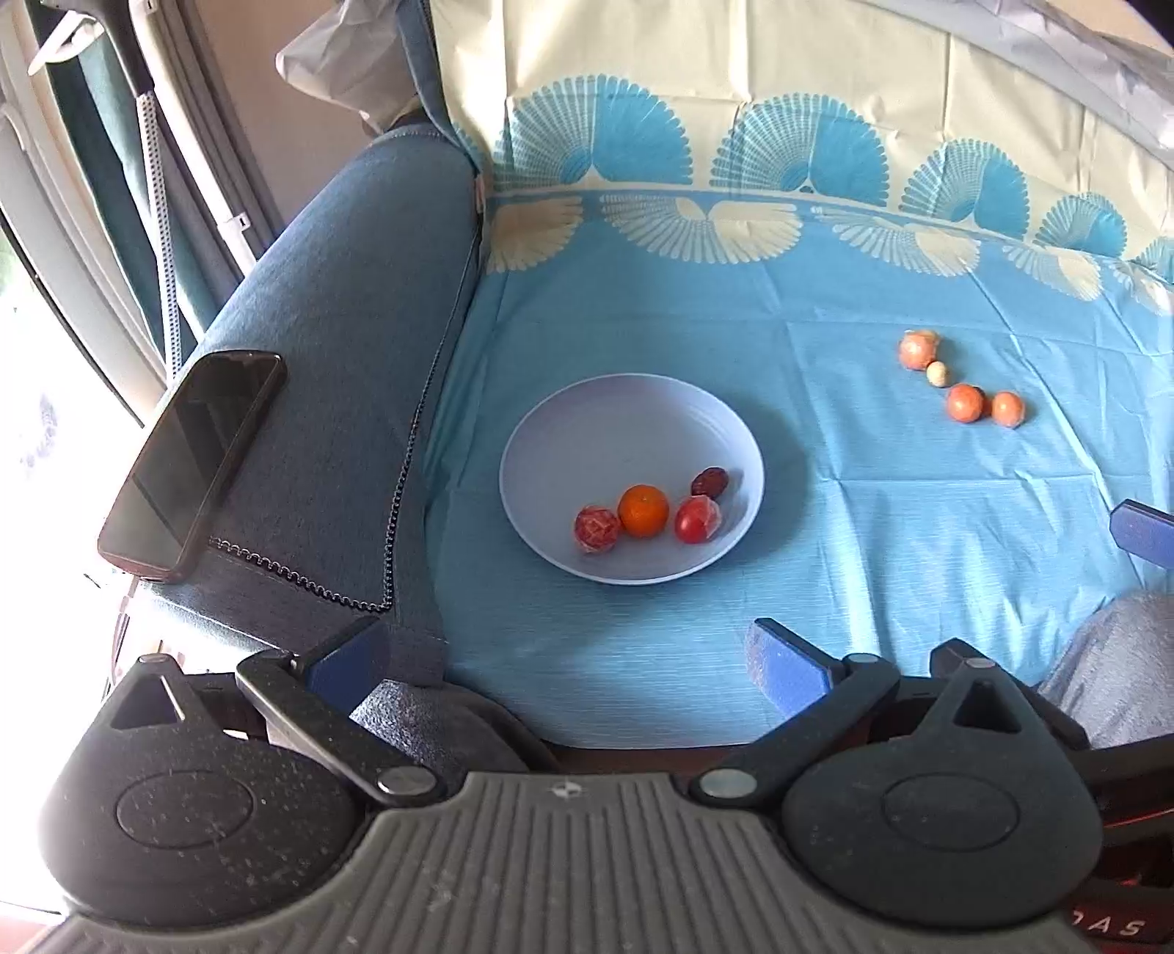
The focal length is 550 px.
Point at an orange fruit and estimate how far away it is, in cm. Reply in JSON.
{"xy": [642, 508], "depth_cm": 37.6}
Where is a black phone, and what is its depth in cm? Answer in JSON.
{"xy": [152, 534], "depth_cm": 22.9}
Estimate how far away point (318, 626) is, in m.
0.267
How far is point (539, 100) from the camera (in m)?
0.562
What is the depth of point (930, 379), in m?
0.449
